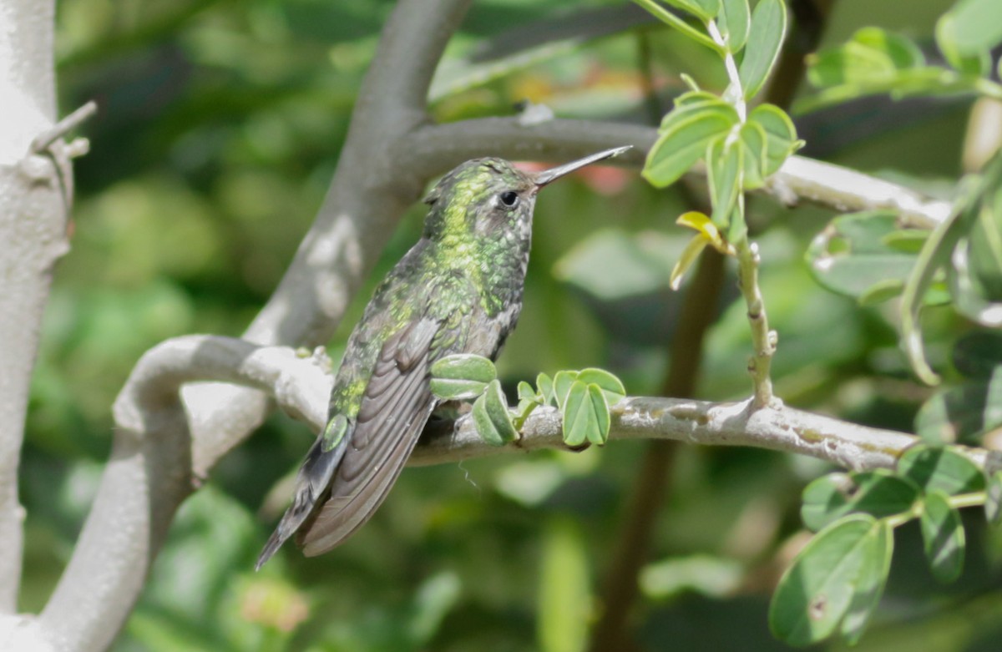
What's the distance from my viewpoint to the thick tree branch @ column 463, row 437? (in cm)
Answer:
30.2
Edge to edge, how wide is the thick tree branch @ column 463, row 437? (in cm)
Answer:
1.1
